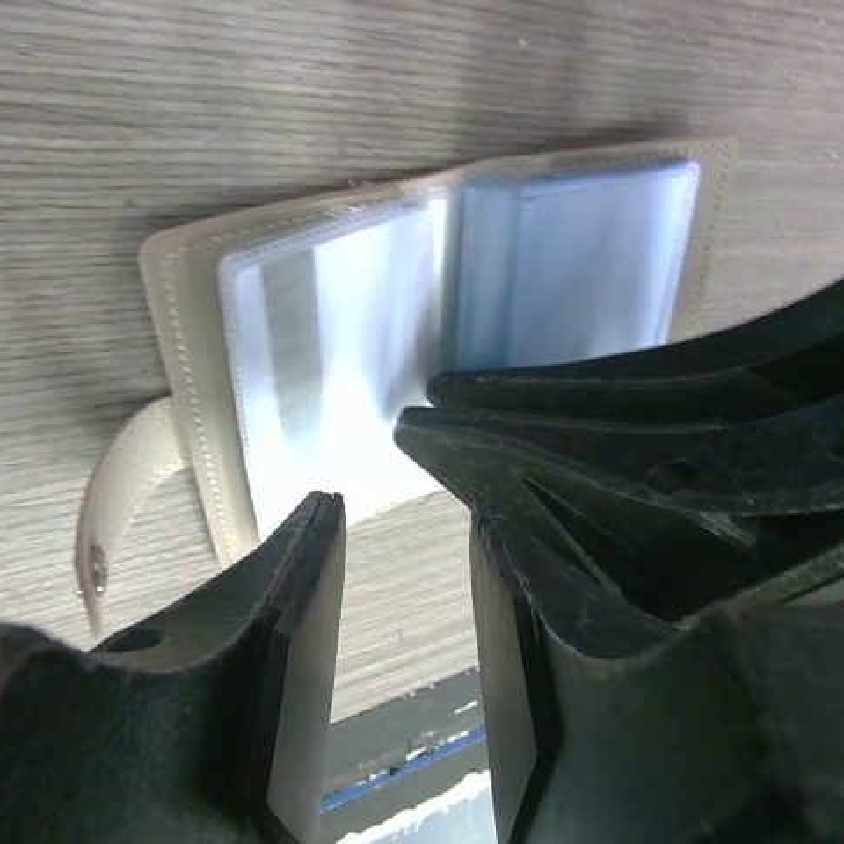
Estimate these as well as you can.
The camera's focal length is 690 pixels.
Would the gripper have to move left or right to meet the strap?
left
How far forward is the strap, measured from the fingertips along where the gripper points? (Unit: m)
0.015
